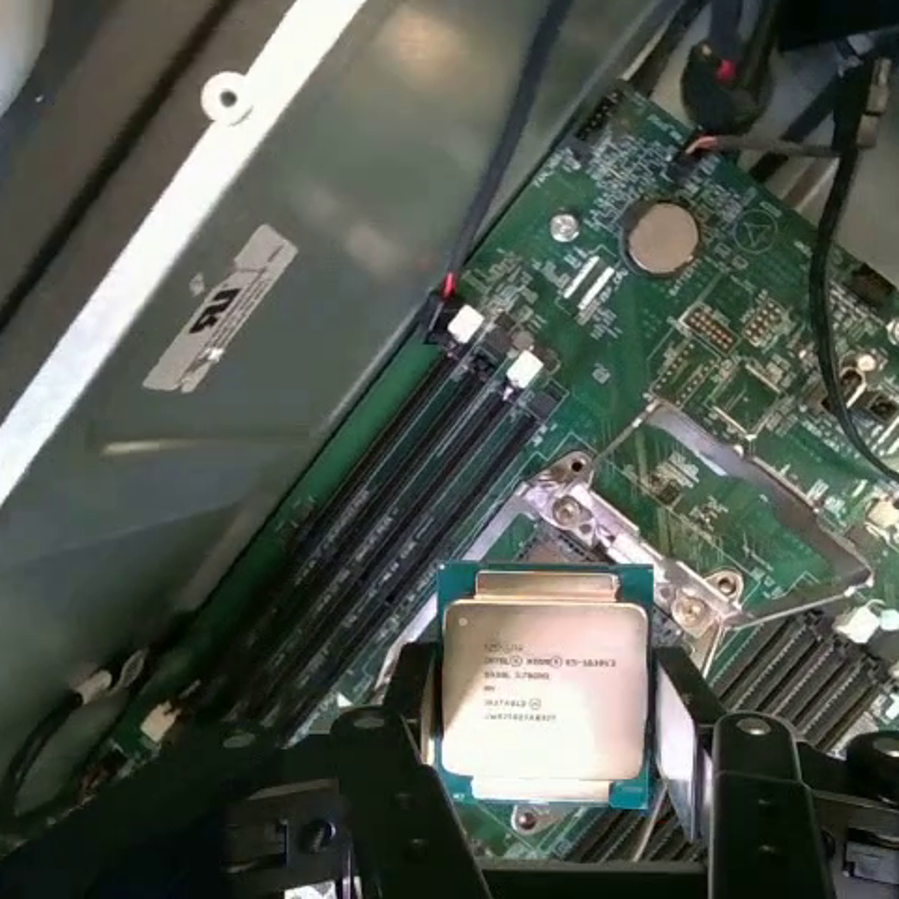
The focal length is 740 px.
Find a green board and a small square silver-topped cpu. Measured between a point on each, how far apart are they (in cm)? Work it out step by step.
Green board: pixel (710, 338), depth ≈ 21.5 cm
Small square silver-topped cpu: pixel (545, 673), depth ≈ 13.8 cm
Gap across the image ≈ 9.3 cm
Depth gap = 21.5 - 13.8 = 7.7 cm
Distance = sqrt(gap across the image^2 + depth gap^2) = sqrt(9.3^2 + 7.7^2) = 12.1 cm
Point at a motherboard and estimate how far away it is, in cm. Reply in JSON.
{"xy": [611, 401], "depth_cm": 21.9}
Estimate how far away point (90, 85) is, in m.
0.07
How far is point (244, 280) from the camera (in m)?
0.11
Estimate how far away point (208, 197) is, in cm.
7.1
